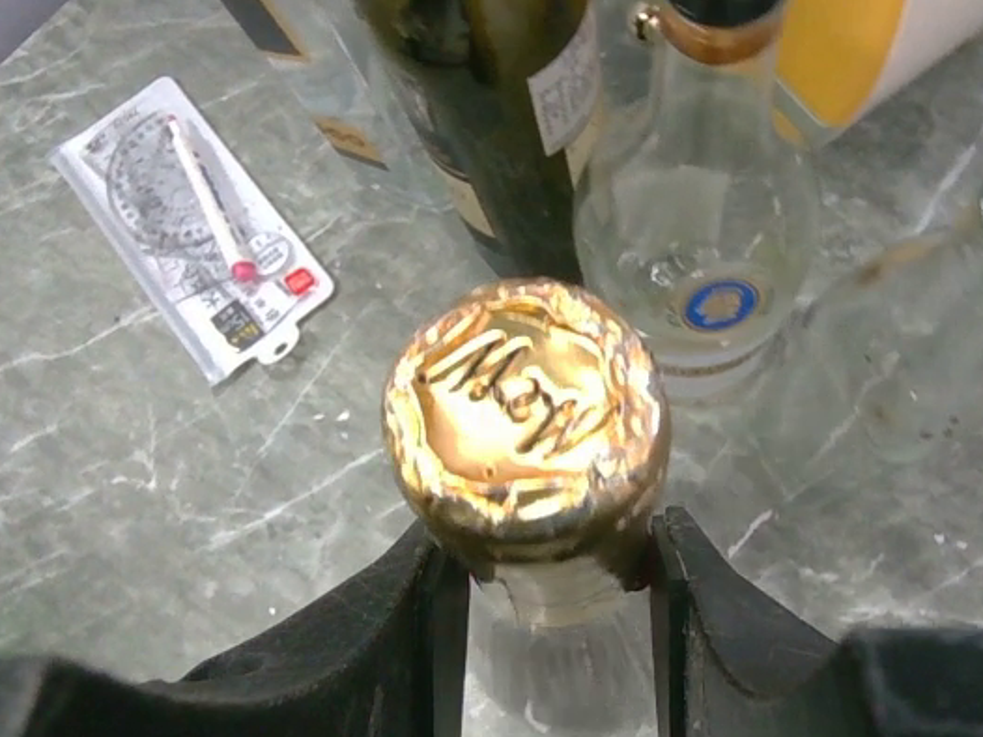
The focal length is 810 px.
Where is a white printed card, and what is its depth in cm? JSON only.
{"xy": [193, 221], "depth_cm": 43.9}
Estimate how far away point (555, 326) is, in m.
0.10
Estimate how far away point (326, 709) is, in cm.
6.2
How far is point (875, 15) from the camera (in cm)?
26.8
